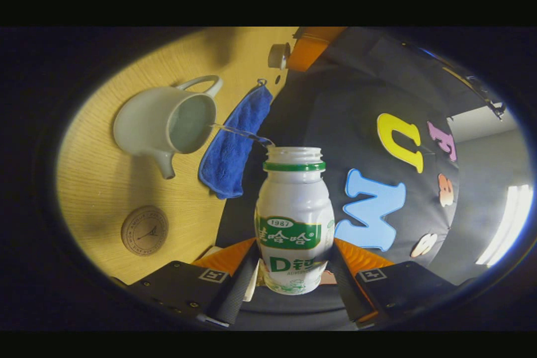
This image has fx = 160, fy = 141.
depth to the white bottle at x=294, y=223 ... 99 mm
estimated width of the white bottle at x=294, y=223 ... 56 mm
